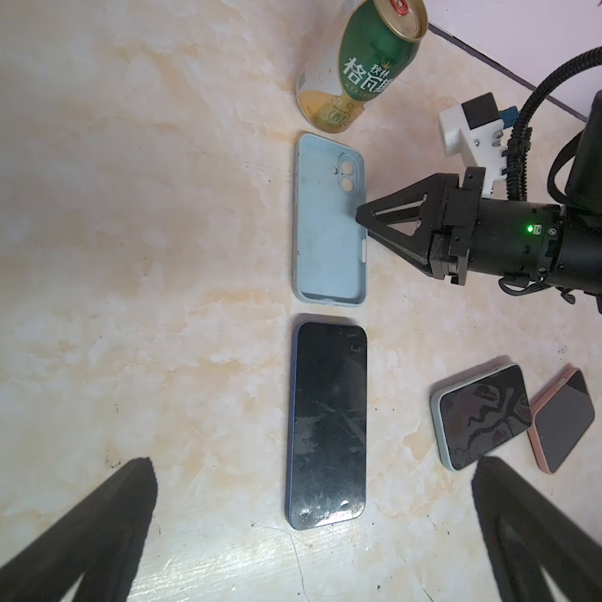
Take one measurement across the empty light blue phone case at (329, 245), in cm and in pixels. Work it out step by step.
Actual size ≈ 15.4 cm
Edge pixels: (328, 305), (331, 139)
Size in pixels = √((331 - 328)² + (305 - 139)²) = 166 px
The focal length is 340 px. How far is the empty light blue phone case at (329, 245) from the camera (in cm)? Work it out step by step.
Distance = focal length × actual size / size in pixels = 340 × 15.4 / 166 = 31.5 cm
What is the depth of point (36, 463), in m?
0.19
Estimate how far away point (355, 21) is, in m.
0.24
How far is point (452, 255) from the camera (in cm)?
24.7
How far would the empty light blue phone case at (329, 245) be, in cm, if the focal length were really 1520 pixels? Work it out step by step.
Distance = focal length × actual size / size in pixels = 1520 × 15.4 / 166 = 141.0 cm
